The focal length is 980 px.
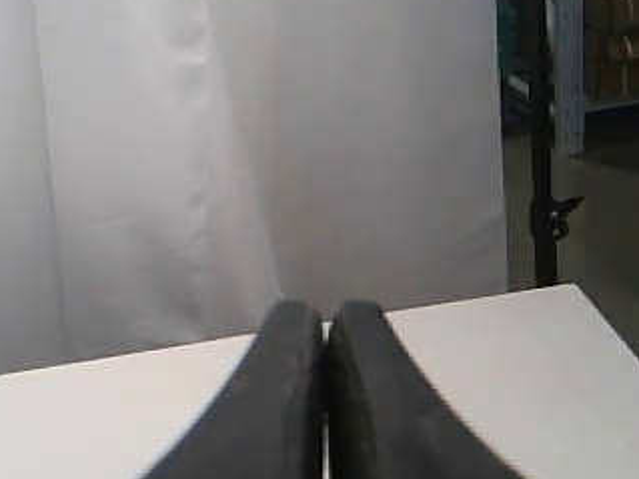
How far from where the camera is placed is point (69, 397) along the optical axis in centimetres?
66.1

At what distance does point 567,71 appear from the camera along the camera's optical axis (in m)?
2.998

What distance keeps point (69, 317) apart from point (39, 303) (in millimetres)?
29

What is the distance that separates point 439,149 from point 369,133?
0.252 ft

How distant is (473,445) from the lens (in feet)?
0.280

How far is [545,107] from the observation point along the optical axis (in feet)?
3.147

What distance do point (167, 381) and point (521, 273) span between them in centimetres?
48.3

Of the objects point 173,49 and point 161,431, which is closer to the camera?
point 161,431

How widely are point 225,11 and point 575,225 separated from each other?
1.905 m

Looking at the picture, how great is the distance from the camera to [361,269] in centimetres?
96.5

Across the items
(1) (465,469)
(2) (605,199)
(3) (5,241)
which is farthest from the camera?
(2) (605,199)

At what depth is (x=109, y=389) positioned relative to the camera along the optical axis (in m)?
0.664

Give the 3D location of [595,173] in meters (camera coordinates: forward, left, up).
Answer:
(2.884, -0.805, 0.194)

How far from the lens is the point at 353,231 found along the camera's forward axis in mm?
948

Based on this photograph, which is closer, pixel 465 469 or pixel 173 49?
pixel 465 469

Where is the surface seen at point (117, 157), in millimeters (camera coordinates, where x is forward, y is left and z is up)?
(803, 165, 67)

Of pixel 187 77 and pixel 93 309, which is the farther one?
pixel 93 309

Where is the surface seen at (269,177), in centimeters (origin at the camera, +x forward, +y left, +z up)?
(90.0, 4.6, 5.7)

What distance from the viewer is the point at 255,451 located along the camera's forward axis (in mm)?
83

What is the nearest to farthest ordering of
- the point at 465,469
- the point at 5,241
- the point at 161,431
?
1. the point at 465,469
2. the point at 161,431
3. the point at 5,241

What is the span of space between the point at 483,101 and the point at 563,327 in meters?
0.328

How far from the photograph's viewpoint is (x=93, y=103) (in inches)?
31.05

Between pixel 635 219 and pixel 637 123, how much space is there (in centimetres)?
72.6
